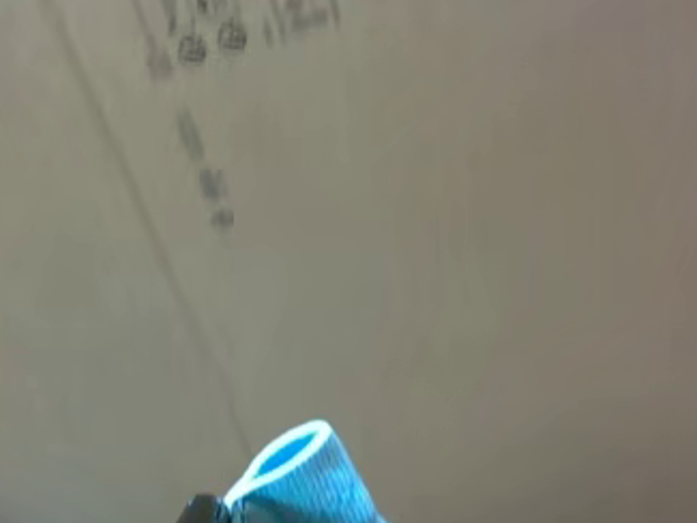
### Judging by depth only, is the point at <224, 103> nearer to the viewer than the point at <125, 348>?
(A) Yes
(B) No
A

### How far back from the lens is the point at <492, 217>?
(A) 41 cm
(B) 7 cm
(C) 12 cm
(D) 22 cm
A

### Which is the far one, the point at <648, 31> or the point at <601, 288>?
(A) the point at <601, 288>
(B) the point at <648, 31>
A

